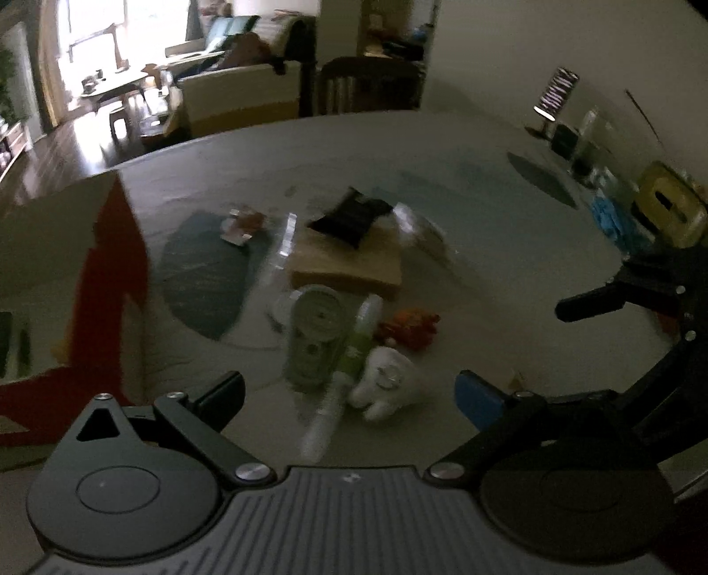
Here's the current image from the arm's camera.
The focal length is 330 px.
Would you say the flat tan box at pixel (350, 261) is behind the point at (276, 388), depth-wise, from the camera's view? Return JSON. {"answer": true}
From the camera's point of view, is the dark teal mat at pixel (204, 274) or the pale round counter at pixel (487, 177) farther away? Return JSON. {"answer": "pale round counter"}
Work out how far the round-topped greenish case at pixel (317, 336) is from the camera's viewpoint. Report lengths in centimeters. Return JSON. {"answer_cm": 24.2}
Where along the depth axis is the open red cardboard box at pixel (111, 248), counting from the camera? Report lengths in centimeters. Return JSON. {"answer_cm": 20.4}
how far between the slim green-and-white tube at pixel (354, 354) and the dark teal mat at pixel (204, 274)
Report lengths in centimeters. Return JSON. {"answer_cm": 16.8}
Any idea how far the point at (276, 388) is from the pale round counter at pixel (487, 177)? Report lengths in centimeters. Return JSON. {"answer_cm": 45.0}
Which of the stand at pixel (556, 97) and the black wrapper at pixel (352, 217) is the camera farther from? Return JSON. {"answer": "stand"}
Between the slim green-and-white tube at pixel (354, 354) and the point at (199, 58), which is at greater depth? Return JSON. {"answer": "point at (199, 58)"}
